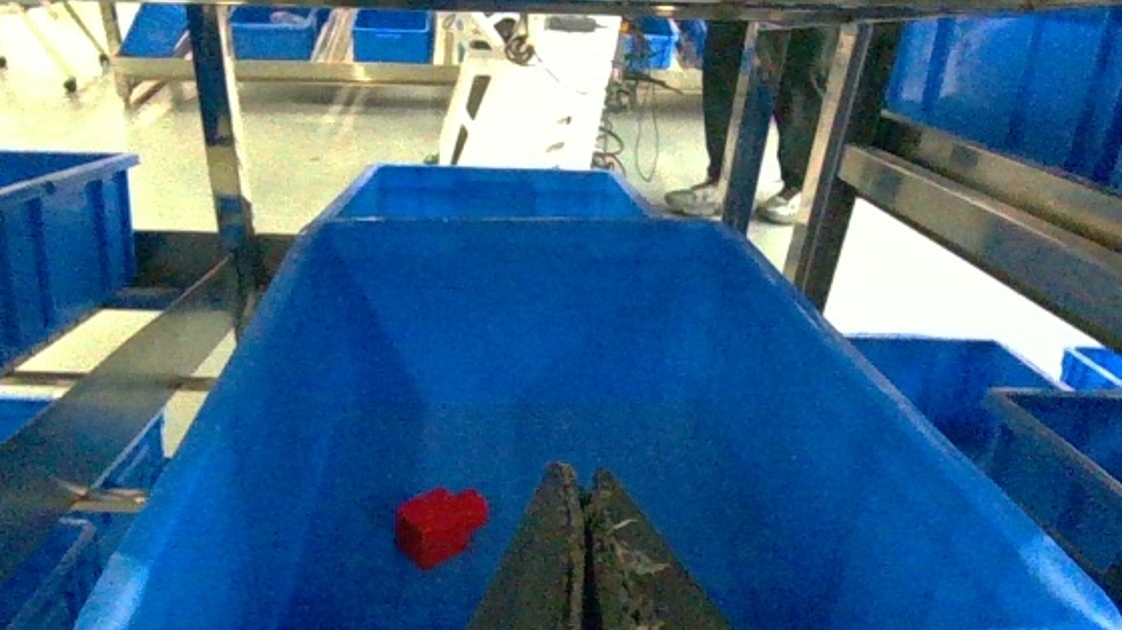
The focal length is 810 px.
Teleop here, how wide is the red block at pixel (438,526) so I can set the jaws in inches? Digits only. Answer: 1.7
